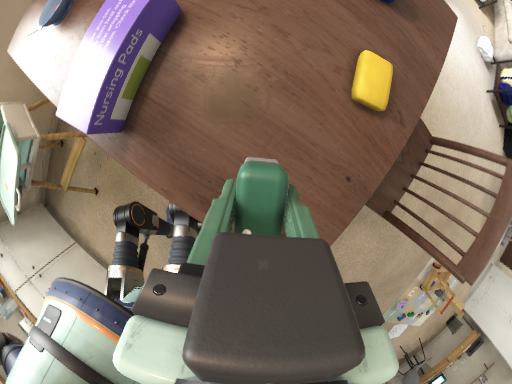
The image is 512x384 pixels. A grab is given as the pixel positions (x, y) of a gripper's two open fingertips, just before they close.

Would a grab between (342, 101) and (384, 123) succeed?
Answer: No

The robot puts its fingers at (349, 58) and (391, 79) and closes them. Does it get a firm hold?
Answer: Yes

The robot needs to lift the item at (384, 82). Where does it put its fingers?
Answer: [[343, 84], [384, 113]]

